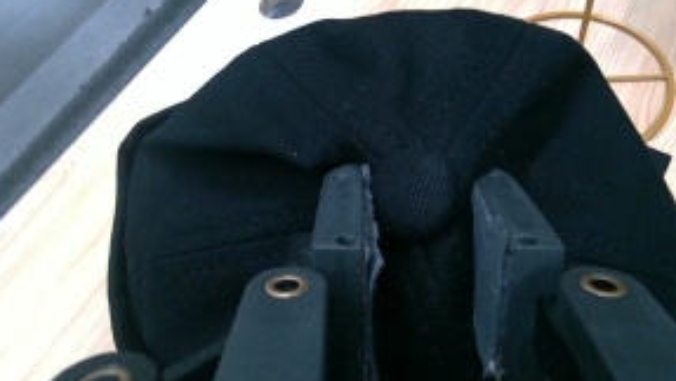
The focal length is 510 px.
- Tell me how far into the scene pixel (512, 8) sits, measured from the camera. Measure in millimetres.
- 467 millimetres
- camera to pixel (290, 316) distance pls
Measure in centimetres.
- 6.6 centimetres
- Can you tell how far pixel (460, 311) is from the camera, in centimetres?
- 9.5 centimetres
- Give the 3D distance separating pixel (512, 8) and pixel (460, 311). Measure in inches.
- 17.4 inches
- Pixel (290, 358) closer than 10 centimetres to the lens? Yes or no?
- yes
